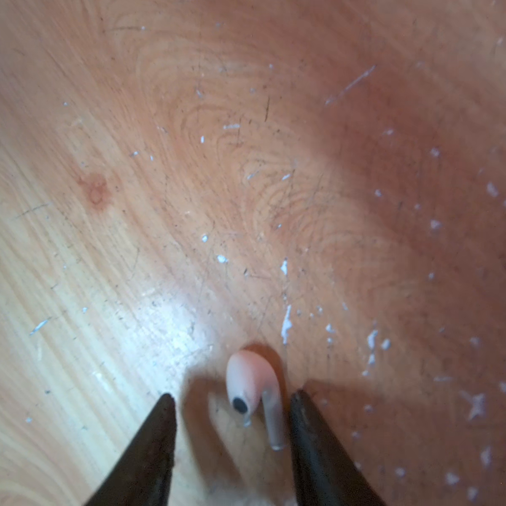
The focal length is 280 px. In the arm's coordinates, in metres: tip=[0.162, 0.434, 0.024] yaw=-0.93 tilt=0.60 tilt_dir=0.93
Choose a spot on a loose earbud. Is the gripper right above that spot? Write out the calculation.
Loose earbud: pixel (247, 376)
Where the gripper would land: (231, 404)
Gap right in the picture ≈ 0.007 m
Gap up in the picture ≈ 0.009 m
Picture right, in the arm's axes = (cos(yaw), sin(yaw)) = (cos(-0.93), sin(-0.93)) = (0.598, -0.802)
Picture up, in the arm's axes = (-sin(yaw), cos(yaw)) = (0.802, 0.598)
Move = gap right × picture right + gap up × picture up = 0.007 × (0.598, -0.802) + 0.009 × (0.802, 0.598) = (0.011, 0.000) m
Goal = tip + move = (0.162, 0.434) + (0.011, 0.000) = (0.173, 0.434) m
Length of the move = √(0.011² + 0.000²) = 0.011 m
Lined up (within 0.02 m)? 0.011 < 0.02, so yes
